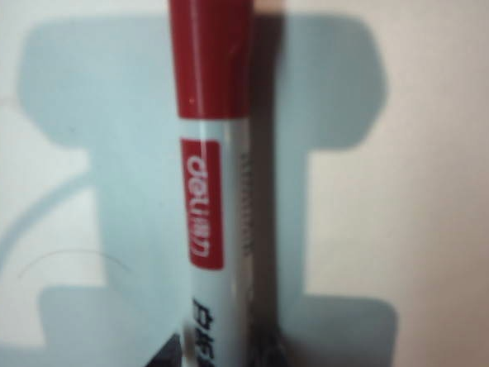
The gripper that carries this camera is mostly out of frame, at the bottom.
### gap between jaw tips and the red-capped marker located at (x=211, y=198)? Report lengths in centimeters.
4.5 cm

